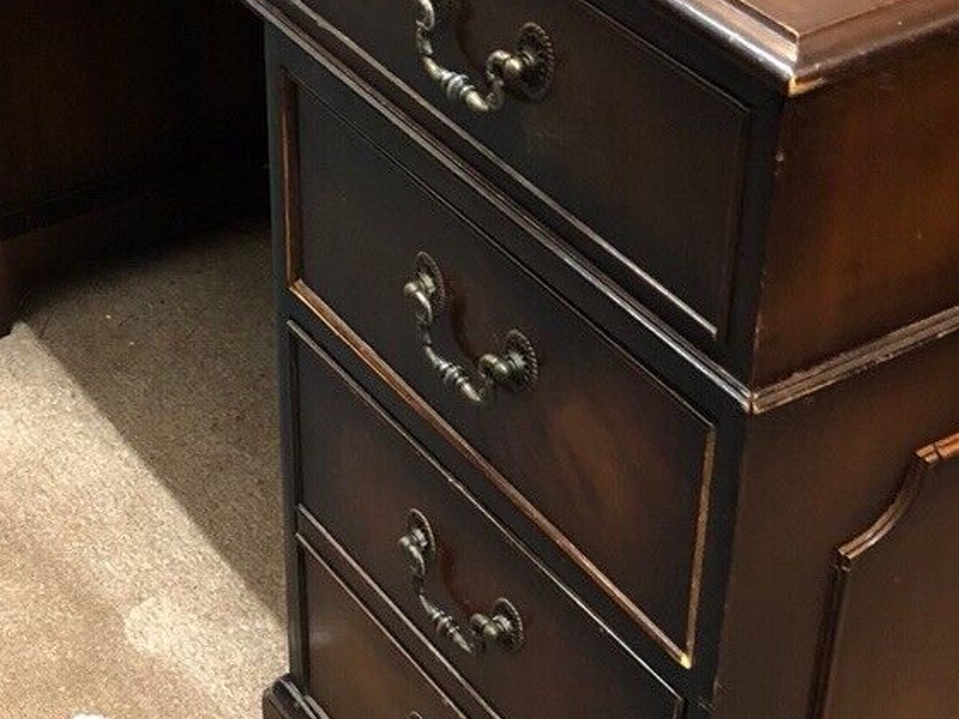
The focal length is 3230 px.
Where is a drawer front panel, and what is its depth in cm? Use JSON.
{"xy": [507, 370], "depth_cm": 176.8}
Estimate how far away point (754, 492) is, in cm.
165.9
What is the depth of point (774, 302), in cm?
160.1
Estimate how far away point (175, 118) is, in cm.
259.2
